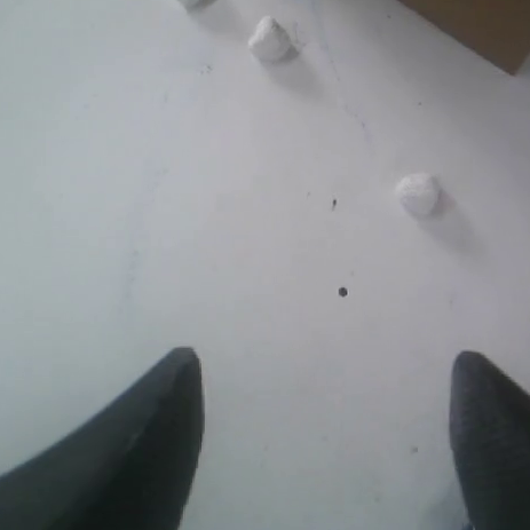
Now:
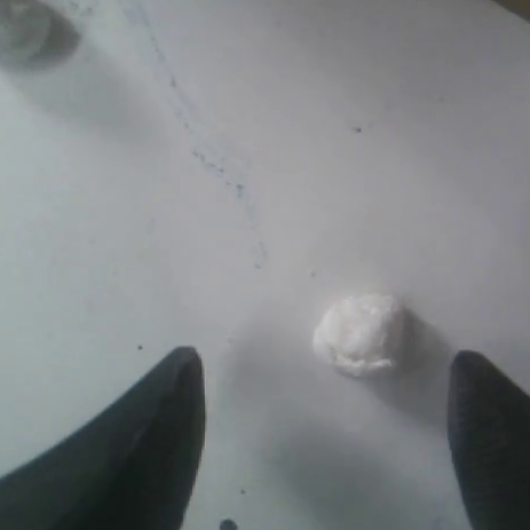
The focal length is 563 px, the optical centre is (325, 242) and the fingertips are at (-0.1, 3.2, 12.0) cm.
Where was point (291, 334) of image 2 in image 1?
[383, 191]
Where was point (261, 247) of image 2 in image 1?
[371, 151]
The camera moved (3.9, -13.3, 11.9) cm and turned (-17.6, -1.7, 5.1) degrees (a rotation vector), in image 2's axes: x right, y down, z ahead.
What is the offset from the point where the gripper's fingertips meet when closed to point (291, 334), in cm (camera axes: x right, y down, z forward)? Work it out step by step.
Match in image 1: (383, 191)
Lens distortion: small
Corrected for the turn = (383, 191) rotated by (17.6, 1.7, -5.1) degrees = (392, -1)
Shift in y = -1 − 334 = -335 px
Pixels from centre = -1 − 242 = -243 px
Depth = (focal length × move down − pixels from centre × move ahead) / shift = (563 × (-13.3) − (-243) × 11.9) / (-335) = (-7487.9 − (-2891.7)) / (-335) = -4596.2 / (-335) = 13.7 cm
Right of the camera = (x − centre x) × depth / focal length = (291 − 325) × 13.7 / 563 = -0.8 cm
Down from the camera = (y − centre y) × depth / focal length = (334 − 242) × 13.7 / 563 = 2.2 cm
Offset = (right, down, depth) − fingertips = (-0.8, 2.2, 13.7) − (-0.1, 3.2, 12.0) = (-0.7, -1.0, 1.7) cm
Would the fingertips close on that exact spot? no
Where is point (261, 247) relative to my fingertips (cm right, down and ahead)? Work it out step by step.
Match in image 1: (371, 151)
Lens distortion: small
Corrected for the turn = (371, 151) rotated by (17.6, 1.7, -5.1) degrees = (376, -48)
Shift in y = -48 − 247 = -295 px
Pixels from centre = -48 − 242 = -290 px
Depth = (focal length × move down − pixels from centre × move ahead) / shift = (563 × (-13.3) − (-290) × 11.9) / (-295) = (-7487.9 − (-3451)) / (-295) = -4036.9 / (-295) = 13.7 cm
Right of the camera = (x − centre x) × depth / focal length = (261 − 325) × 13.7 / 563 = -1.6 cm
Down from the camera = (y − centre y) × depth / focal length = (247 − 242) × 13.7 / 563 = 0.1 cm
Offset = (right, down, depth) − fingertips = (-1.6, 0.1, 13.7) − (-0.1, 3.2, 12.0) = (-1.5, -3.1, 1.7) cm
Would the fingertips close on that exact spot? no
